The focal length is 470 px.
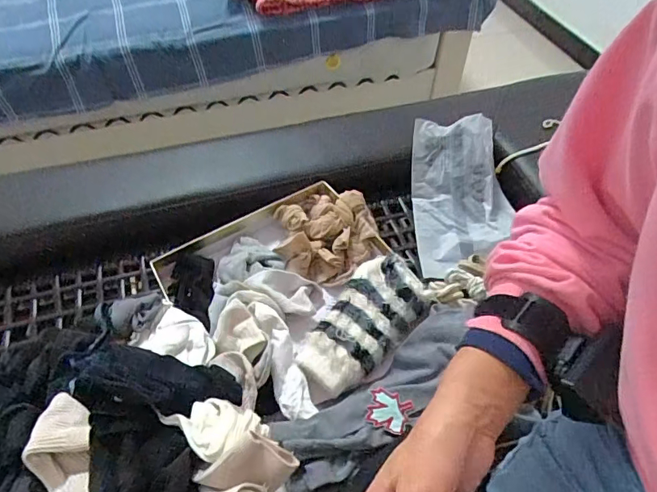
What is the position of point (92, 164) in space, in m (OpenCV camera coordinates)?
(-0.337, -0.117, 0.673)

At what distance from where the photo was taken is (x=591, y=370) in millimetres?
312

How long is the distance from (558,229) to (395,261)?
0.24 m

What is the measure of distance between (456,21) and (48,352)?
1.46 meters

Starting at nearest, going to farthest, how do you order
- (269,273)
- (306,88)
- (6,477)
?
(6,477) < (269,273) < (306,88)

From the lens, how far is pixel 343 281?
0.61 meters

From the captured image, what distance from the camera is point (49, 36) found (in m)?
1.03

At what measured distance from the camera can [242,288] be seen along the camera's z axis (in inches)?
22.28

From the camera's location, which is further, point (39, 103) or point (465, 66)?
point (465, 66)

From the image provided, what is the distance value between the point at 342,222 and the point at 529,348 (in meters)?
0.34

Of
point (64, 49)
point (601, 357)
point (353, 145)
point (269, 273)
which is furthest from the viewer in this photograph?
point (64, 49)

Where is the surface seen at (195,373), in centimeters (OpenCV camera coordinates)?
(-12.5, 11.9, 44.2)

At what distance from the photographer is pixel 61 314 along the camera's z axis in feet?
1.97

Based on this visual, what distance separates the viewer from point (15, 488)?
42.3 cm

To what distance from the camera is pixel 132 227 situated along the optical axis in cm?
63.2

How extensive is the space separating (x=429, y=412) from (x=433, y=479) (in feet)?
0.14

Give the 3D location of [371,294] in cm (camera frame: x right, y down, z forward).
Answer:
(5.2, 5.9, 56.5)

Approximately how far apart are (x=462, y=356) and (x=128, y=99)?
43.90 inches

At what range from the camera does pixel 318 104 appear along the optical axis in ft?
4.50

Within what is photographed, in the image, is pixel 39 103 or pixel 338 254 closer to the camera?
pixel 338 254

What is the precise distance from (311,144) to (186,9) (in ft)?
2.17

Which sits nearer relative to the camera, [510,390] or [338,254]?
[510,390]

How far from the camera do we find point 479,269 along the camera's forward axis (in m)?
0.61
